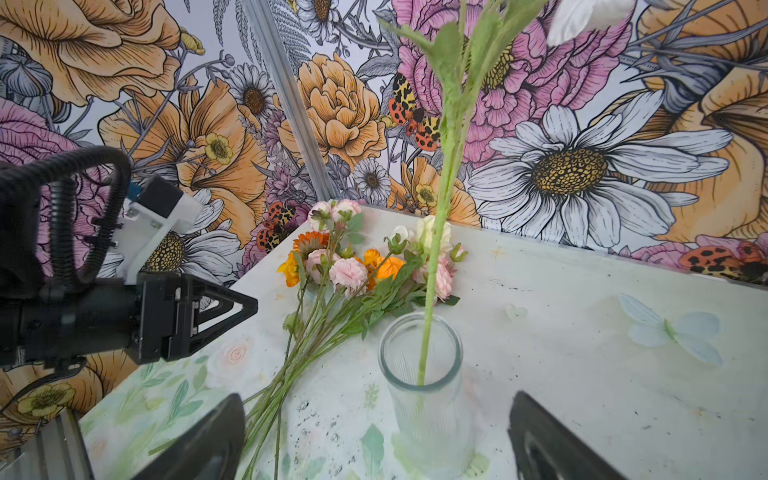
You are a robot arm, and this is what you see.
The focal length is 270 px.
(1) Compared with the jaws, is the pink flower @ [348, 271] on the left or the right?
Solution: left
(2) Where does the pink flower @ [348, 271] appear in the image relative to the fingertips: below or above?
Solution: above
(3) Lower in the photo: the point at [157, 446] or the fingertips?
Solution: the point at [157, 446]
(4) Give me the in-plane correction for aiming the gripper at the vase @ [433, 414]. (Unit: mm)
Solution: right 47; down 115
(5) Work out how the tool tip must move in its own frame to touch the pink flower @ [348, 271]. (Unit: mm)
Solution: left 48; down 163; forward 370
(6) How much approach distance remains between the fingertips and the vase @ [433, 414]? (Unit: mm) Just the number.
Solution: 75
